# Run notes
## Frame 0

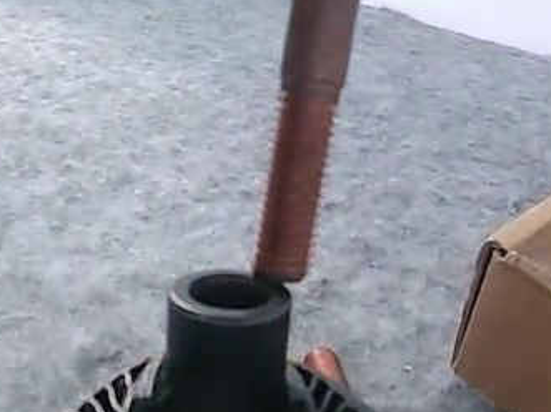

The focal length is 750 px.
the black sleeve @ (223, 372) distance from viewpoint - 4.3 in
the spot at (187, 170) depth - 11.2 in
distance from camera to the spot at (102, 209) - 10.3 in
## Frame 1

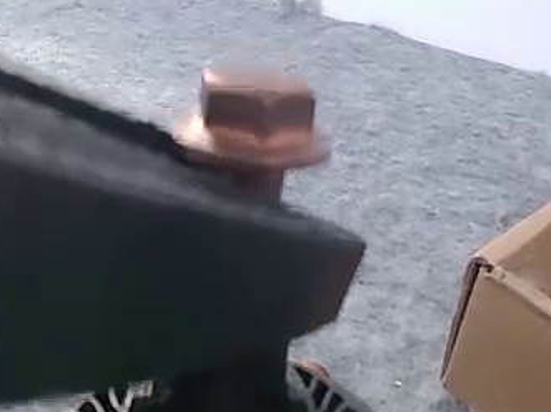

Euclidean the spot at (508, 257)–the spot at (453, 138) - 7.0 in
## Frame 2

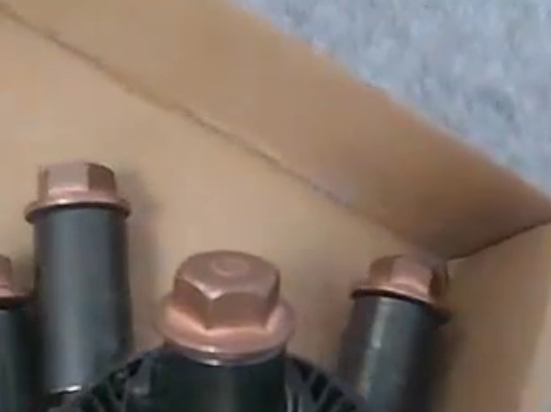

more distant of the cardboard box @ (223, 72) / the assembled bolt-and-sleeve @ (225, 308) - the cardboard box
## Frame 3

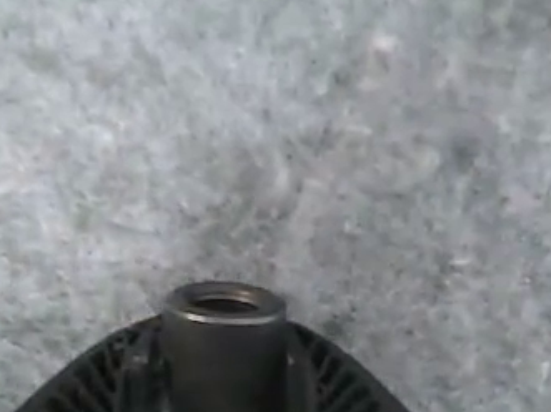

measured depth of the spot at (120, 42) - 4.9 in
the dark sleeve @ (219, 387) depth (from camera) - 4.3 in
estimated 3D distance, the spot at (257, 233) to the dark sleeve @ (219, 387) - 1.2 in
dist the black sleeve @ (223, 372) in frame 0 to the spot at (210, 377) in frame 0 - 0.1 in
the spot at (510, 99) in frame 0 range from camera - 14.4 in
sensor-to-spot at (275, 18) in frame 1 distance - 19.5 in
